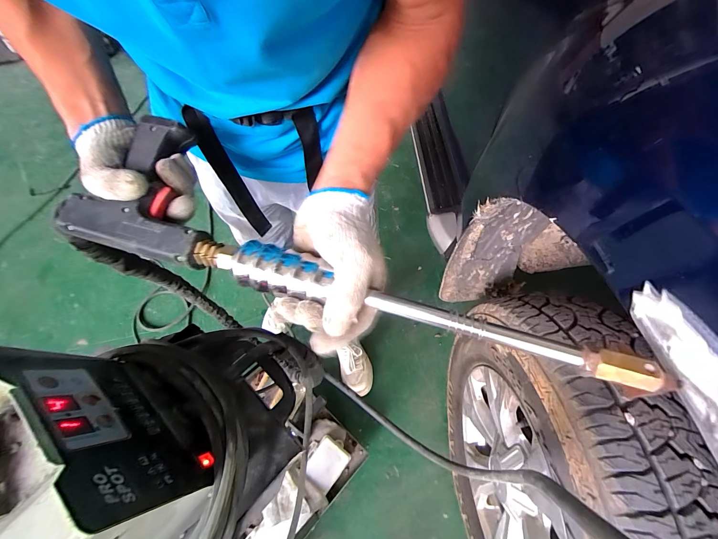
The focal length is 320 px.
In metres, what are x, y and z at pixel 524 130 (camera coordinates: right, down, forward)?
(0.409, -0.343, 0.794)

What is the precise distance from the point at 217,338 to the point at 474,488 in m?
0.713

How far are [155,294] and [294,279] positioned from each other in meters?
1.259

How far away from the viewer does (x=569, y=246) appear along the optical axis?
2.939 ft

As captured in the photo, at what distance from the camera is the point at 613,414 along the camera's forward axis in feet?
1.276

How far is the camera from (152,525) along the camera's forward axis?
0.285m

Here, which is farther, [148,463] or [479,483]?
[479,483]

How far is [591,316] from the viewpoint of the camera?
1.716ft

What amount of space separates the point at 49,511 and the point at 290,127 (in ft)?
1.368

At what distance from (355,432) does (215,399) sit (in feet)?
2.340

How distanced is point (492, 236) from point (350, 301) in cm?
56.5

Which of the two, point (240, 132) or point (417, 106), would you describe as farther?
point (240, 132)

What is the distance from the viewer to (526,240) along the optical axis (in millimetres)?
755

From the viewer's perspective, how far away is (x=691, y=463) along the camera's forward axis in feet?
1.152

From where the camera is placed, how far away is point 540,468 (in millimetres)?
490

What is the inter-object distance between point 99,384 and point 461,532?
948 millimetres

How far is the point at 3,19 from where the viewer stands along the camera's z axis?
0.305 meters

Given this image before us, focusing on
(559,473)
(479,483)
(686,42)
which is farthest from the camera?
(479,483)

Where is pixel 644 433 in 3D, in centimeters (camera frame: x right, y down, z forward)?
(33.1, 19.0, 37.3)

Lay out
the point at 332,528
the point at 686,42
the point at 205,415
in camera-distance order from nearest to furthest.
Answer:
the point at 205,415
the point at 686,42
the point at 332,528

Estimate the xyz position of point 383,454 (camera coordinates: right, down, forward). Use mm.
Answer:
(74, 553, 965)

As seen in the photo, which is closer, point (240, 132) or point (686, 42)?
point (240, 132)

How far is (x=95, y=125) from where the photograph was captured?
0.347 m
